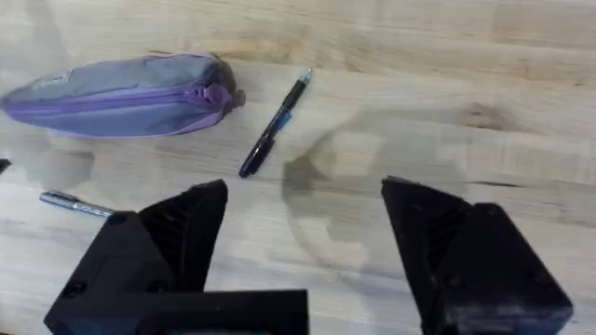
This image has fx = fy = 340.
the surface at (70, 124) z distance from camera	33.1 cm
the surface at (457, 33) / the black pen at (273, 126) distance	22.1 cm
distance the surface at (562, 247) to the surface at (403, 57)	26.6 cm
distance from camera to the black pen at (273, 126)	38.2 cm
